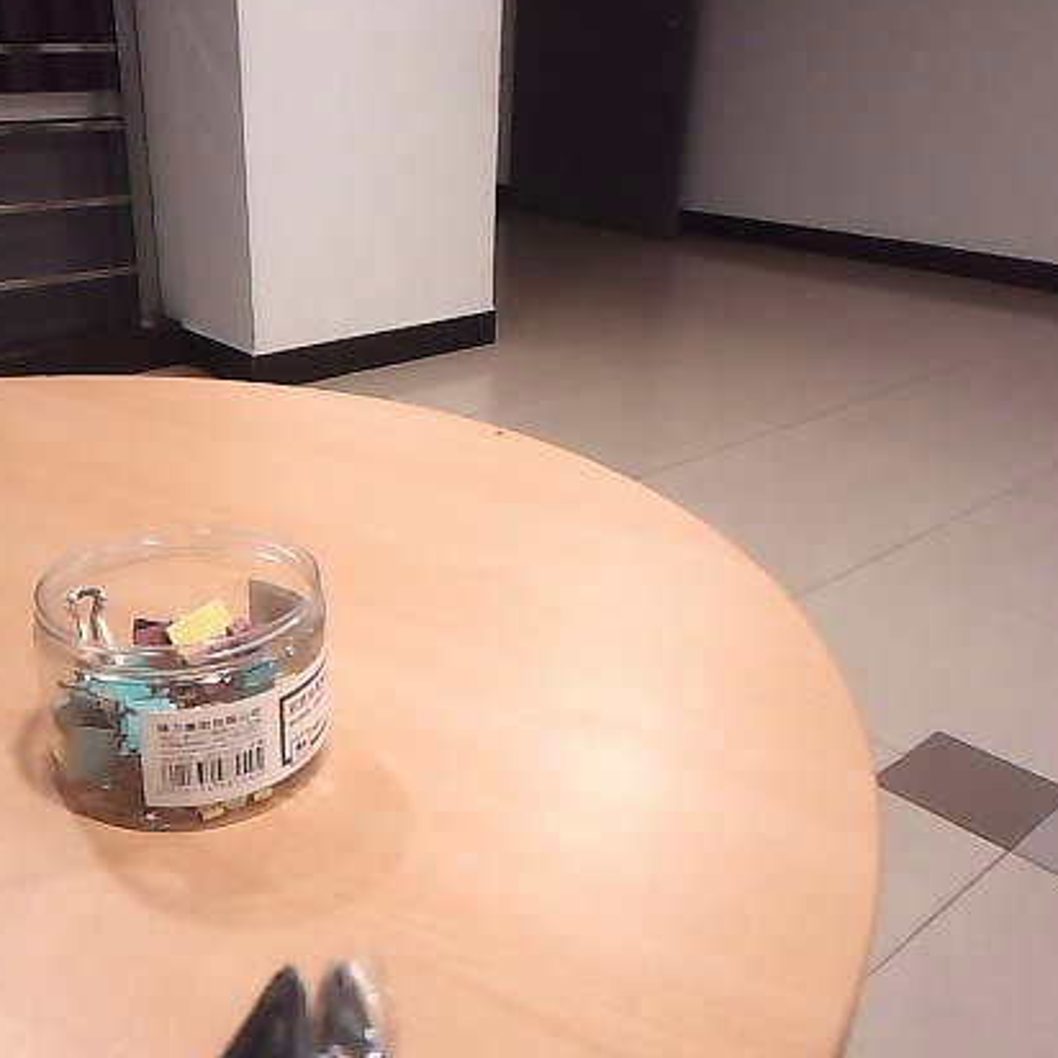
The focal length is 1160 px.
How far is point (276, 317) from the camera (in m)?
3.302
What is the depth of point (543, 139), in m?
5.669
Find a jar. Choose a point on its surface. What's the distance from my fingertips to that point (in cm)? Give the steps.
Where the fingertips would meet: at (301, 995), depth ≈ 9.6 cm
Jar: at (124, 658), depth ≈ 36.4 cm
Forward = object depth - fingertip depth = 36.4 - 9.6 = 26.8 cm
Right of the fingertips ≈ -8.0 cm
Down from the fingertips ≈ 0.0 cm
Straight-line distance = sqrt(forward^2 + right^2 + down^2) = sqrt(26.8^2 + (-8.0)^2 + 0.0^2) = 28.0 cm
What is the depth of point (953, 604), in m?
2.109
